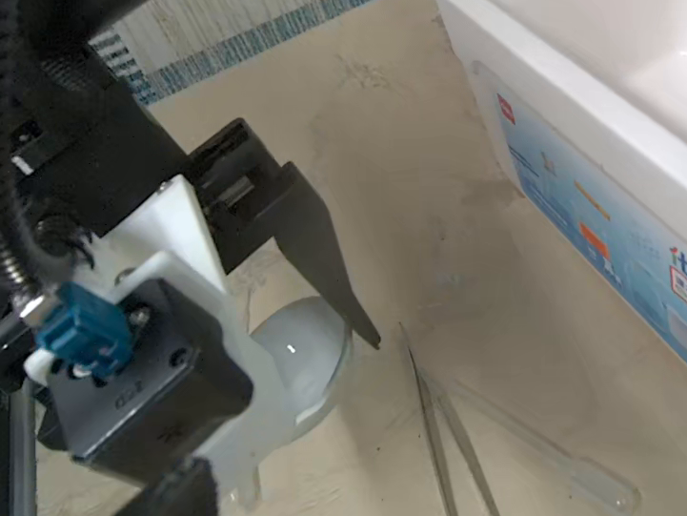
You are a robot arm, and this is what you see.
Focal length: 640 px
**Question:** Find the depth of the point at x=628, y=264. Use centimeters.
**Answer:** Roughly 29.9 cm

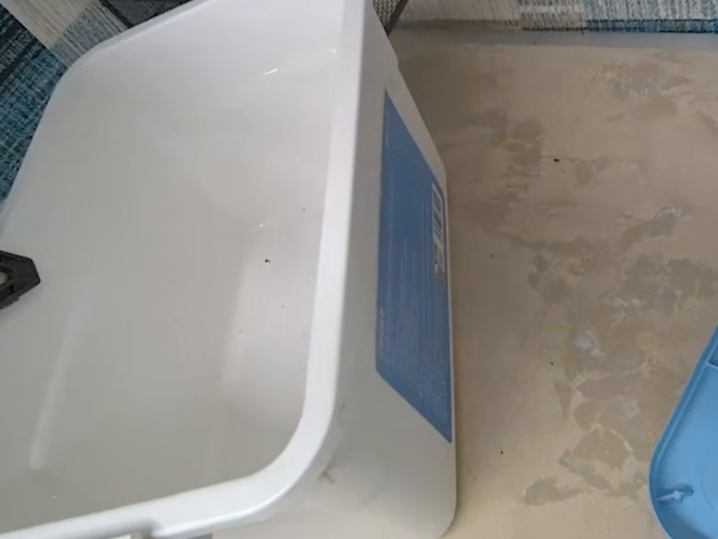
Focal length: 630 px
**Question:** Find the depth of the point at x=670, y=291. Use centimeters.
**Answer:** Roughly 35.6 cm

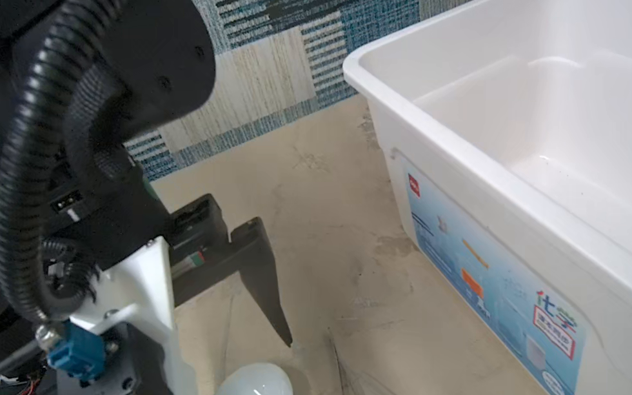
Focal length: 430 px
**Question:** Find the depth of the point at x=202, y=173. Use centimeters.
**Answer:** Roughly 63.4 cm

